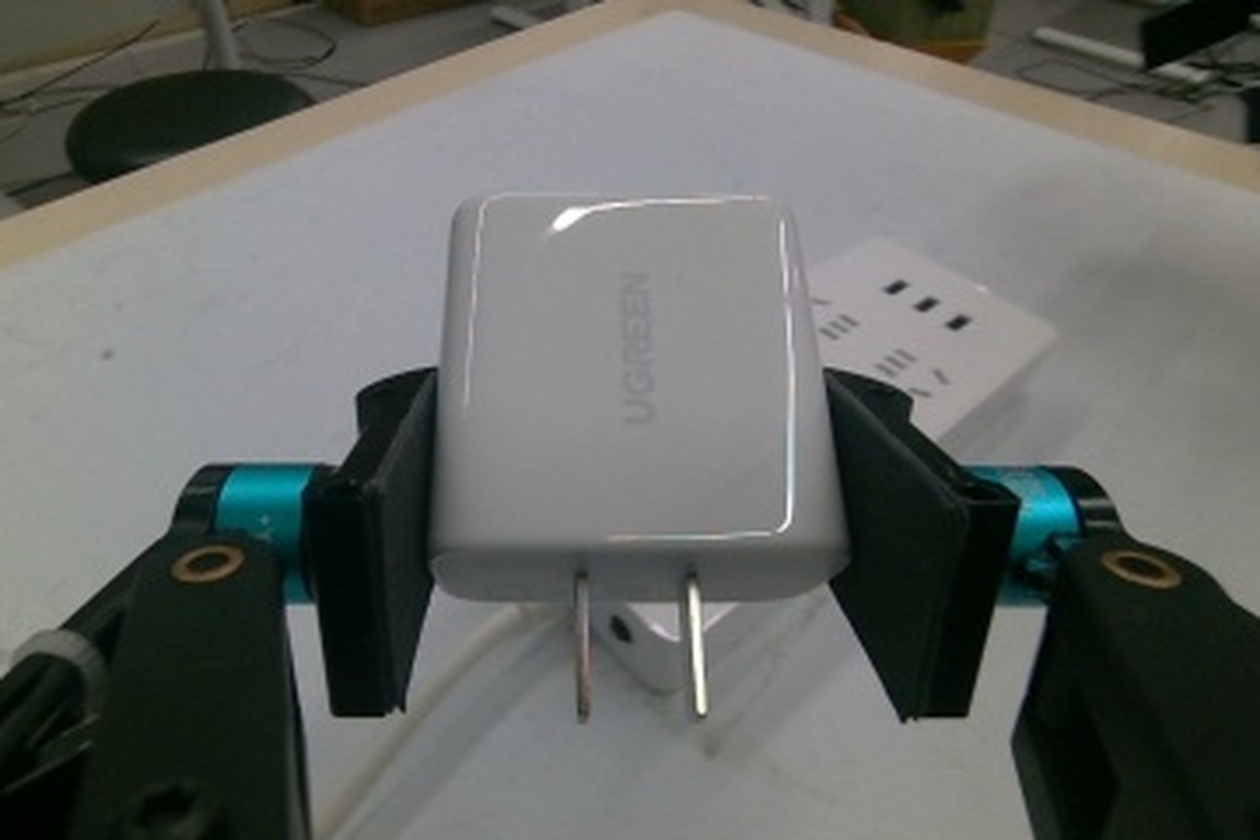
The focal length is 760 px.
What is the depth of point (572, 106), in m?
0.488
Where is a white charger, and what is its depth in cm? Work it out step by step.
Position in the image: (635, 481)
Endpoints: (435, 456), (831, 456)
Apparent size = 831 - 435 = 396 px
Physical size ≈ 4.2 cm
Distance from the camera = focal length * physical size / apparent size = 760 * 4.2 / 396 = 8.1 cm
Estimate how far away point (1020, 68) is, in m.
2.279
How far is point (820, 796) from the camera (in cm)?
19.9
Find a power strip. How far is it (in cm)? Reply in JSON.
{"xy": [918, 330], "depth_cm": 28.9}
